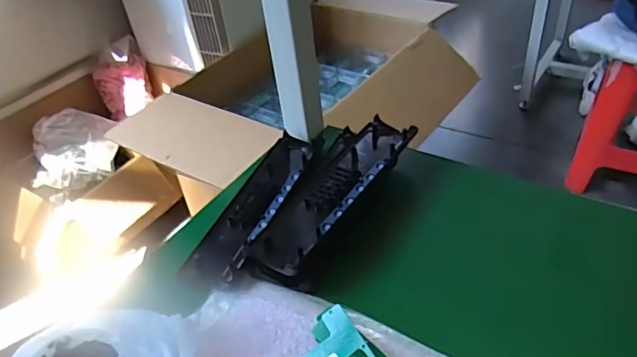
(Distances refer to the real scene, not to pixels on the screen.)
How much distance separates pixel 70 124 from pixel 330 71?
2.990 ft

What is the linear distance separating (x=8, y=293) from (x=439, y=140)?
1606 mm

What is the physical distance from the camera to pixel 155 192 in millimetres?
1698

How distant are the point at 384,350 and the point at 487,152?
178.0 centimetres

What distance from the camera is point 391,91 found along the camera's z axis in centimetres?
145.3

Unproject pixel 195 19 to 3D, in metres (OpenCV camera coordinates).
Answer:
(-0.403, -0.520, 1.673)

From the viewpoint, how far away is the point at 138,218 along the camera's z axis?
165.4cm

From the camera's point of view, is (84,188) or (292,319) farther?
(84,188)

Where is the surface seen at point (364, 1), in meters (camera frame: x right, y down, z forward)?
(0.175, -0.668, 1.911)

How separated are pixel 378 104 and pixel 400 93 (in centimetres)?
10.9

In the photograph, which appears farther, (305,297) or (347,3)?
(347,3)

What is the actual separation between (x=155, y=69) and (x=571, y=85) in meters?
1.743

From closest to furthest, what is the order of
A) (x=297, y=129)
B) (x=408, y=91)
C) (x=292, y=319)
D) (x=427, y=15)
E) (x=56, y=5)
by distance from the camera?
(x=292, y=319), (x=297, y=129), (x=408, y=91), (x=56, y=5), (x=427, y=15)

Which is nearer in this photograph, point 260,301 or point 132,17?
point 260,301

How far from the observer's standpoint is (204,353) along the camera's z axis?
1.375 feet

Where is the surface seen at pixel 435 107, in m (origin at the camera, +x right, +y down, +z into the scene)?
(0.341, -0.208, 1.472)

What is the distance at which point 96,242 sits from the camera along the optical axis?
5.164 feet

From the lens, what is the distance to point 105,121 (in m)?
1.759

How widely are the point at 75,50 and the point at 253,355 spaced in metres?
1.669

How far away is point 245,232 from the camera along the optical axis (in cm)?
55.2

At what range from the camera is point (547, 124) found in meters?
2.073

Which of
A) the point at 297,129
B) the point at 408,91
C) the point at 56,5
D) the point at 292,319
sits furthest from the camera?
the point at 56,5

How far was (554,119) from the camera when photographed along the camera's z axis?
2087mm
